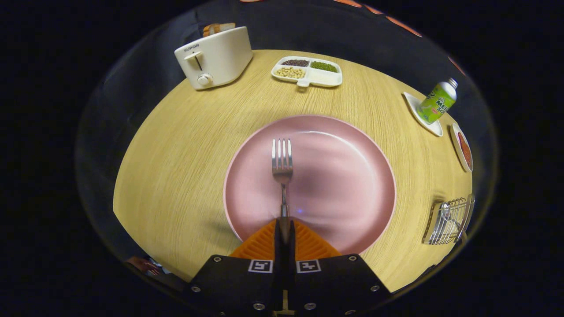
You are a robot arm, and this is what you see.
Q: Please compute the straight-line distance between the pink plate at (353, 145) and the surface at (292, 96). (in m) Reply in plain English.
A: Straight-line distance, the pink plate at (353, 145) to the surface at (292, 96): 0.158 m.
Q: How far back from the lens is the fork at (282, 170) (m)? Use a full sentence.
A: From where the picture was taken, the fork at (282, 170) is about 0.177 m away.
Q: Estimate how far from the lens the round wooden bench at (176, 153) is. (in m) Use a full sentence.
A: The image puts the round wooden bench at (176, 153) at a depth of 0.199 m.
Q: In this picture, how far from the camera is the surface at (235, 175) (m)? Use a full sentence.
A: The depth of the surface at (235, 175) is 0.163 m.
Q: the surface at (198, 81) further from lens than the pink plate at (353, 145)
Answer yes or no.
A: yes
